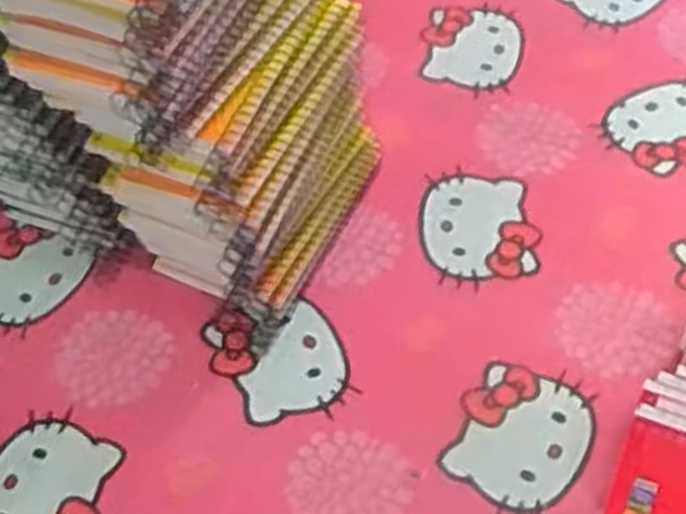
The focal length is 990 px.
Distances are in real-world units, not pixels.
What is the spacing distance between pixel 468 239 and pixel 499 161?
2.62 inches

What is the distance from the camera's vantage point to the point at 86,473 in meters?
0.552

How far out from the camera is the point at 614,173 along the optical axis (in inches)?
24.75

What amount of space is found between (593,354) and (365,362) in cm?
13.0

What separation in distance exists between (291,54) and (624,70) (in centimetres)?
27.4

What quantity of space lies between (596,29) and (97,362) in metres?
0.412

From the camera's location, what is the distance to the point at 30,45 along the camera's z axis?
0.462m

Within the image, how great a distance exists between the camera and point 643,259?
23.21 inches

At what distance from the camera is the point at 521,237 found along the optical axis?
1.999 ft

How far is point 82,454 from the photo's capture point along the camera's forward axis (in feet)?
1.834

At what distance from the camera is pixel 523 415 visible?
21.29 inches

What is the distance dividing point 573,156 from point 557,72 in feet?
0.244

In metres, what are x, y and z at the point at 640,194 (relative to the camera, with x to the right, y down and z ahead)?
(0.191, -0.040, 0.618)

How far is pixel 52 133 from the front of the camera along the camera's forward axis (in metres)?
0.539

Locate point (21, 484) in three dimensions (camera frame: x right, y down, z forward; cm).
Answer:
(-17.1, 12.3, 55.3)

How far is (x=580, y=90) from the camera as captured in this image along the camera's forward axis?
0.671 m

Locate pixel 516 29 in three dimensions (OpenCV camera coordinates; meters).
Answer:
(0.127, -0.165, 0.710)
